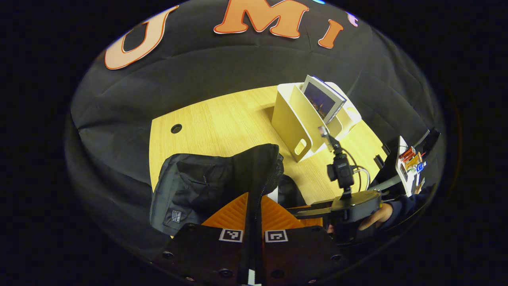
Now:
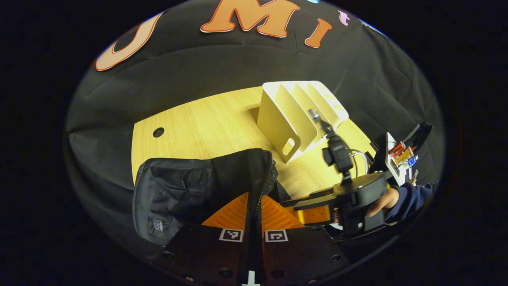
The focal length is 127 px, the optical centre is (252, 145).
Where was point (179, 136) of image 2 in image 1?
[196, 133]
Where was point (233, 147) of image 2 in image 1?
[248, 145]
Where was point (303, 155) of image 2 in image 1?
[315, 155]
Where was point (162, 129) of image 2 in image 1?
[179, 126]
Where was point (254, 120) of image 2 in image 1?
[269, 119]
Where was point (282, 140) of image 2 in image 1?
[294, 140]
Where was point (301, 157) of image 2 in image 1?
[312, 157]
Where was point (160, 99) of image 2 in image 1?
[178, 97]
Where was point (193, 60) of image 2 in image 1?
[209, 60]
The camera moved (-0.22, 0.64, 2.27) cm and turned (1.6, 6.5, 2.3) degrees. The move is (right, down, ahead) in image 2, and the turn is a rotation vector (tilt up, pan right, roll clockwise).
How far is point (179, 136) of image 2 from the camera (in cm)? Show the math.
In image 1: (196, 133)
Lens distortion: too large to triangulate
Depth by eye ≈ 42.1 cm
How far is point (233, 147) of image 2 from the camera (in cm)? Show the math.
In image 1: (248, 145)
Lens distortion: small
Corrected for the turn = (248, 145) rotated by (-1.6, -6.5, -2.3) degrees = (234, 149)
Parallax in y = 149 - 147 = 2 px, too small to triangulate
Depth by eye ≈ 43.1 cm
